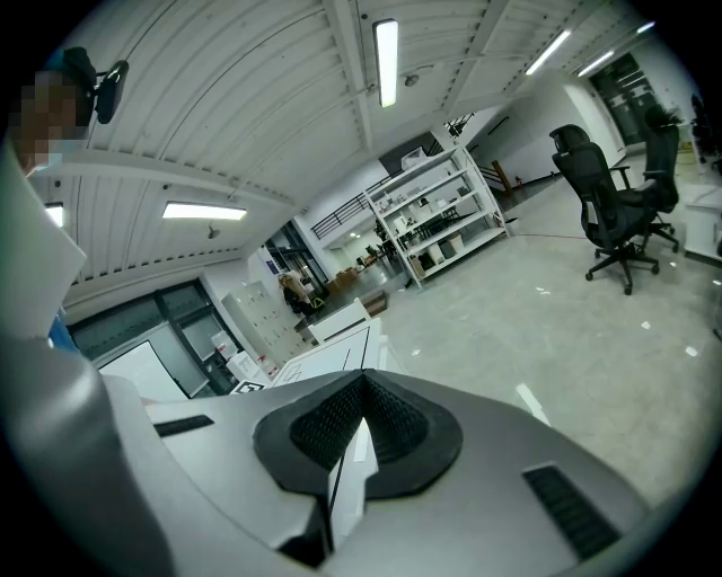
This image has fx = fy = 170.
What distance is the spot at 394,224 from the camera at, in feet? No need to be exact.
9 feet

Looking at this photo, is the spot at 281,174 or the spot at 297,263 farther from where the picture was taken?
the spot at 297,263

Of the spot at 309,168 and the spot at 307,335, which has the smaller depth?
the spot at 309,168

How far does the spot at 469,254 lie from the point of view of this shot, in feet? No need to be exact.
9 feet

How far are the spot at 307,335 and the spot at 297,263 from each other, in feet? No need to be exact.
6 feet

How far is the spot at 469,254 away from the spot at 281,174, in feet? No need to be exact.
11 feet

